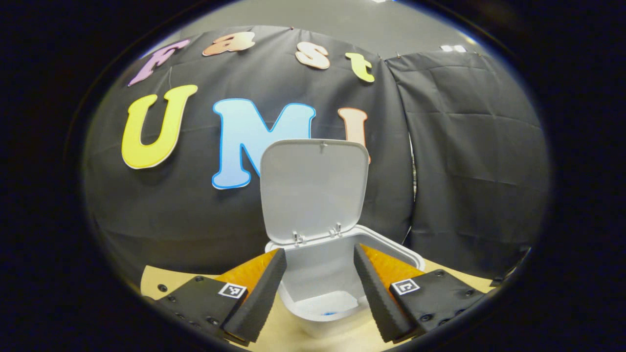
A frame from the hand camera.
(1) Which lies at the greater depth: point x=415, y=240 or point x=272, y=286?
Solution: Point x=415, y=240
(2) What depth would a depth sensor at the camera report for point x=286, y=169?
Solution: 25.9 cm
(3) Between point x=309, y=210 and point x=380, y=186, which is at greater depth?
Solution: Point x=380, y=186
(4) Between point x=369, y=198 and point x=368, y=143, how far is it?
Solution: 31.8 cm
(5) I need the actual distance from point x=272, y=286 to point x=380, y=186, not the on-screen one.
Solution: 77.3 cm
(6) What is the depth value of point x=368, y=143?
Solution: 74.0 cm
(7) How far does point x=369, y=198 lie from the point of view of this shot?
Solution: 75.1 cm
